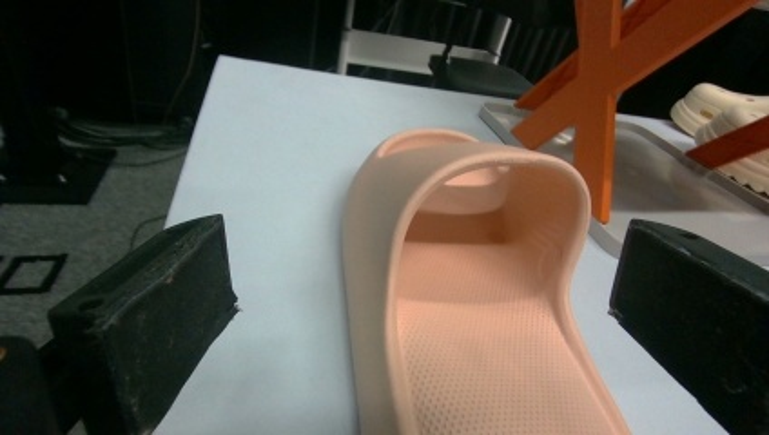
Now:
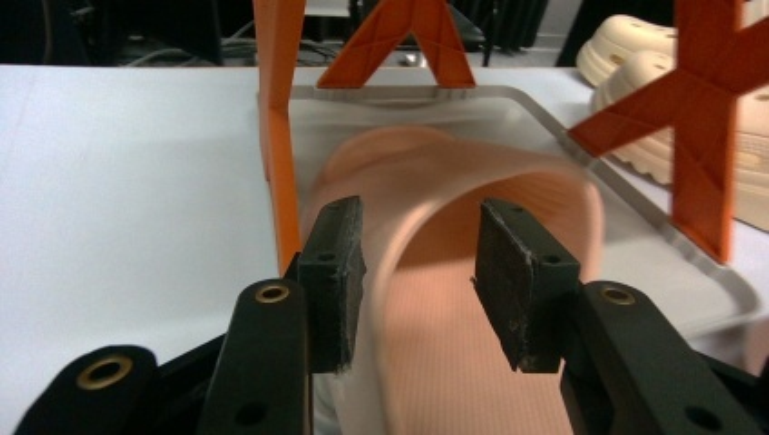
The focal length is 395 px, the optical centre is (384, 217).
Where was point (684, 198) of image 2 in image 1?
out of view
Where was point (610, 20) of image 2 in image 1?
[699, 86]
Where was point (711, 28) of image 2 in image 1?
out of view
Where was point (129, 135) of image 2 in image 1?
[417, 119]
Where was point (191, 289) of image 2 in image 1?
hidden
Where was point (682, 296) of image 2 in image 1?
out of view
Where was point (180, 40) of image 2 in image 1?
hidden
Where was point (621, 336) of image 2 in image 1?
on the gripper
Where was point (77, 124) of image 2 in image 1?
[383, 110]
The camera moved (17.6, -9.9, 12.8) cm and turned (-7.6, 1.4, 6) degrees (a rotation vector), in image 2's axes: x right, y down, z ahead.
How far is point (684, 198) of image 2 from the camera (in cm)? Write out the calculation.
Same point in image 1: out of view, so can't triangulate
Depth by eye: about 23.3 cm
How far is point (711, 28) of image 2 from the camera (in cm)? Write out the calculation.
Same point in image 1: out of view, so can't triangulate
Depth by eye: about 21.0 cm
